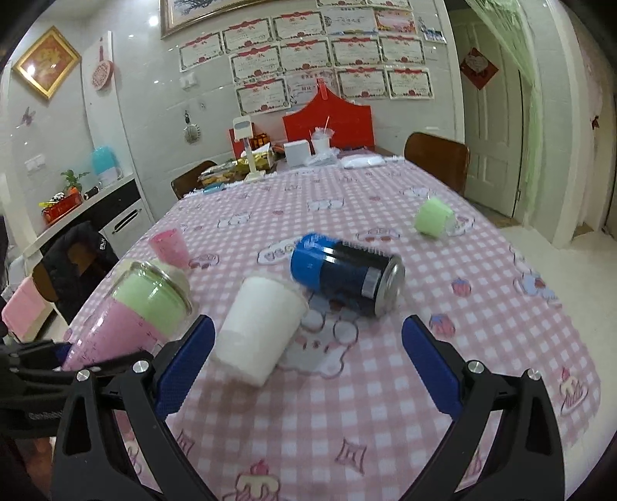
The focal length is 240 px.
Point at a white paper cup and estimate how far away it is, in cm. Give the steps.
Position in the image: (268, 308)
Edge pixels: (228, 312), (288, 342)
Span in pixels = √((288 - 228)² + (342 - 312)²) = 67 px
Physical span ≈ 5.8 cm
Depth = focal length × physical span / span in pixels = 240 × 5.8 / 67 = 20.8 cm
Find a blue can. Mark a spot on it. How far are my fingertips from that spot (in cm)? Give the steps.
Where the fingertips would meet: pixel (309, 316), depth ≈ 12.9 cm
Blue can: pixel (365, 279), depth ≈ 21.0 cm
Forward = object depth - fingertip depth = 21.0 - 12.9 = 8.1 cm
Right of the fingertips ≈ 5.1 cm
Down from the fingertips ≈ -1.1 cm
Straight-line distance = √(forward² + right² + down²) = √(8.1² + 5.1² + (-1.1)²) = 9.6 cm
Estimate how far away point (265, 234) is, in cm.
43.6
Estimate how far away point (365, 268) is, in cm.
21.3
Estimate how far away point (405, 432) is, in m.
0.132
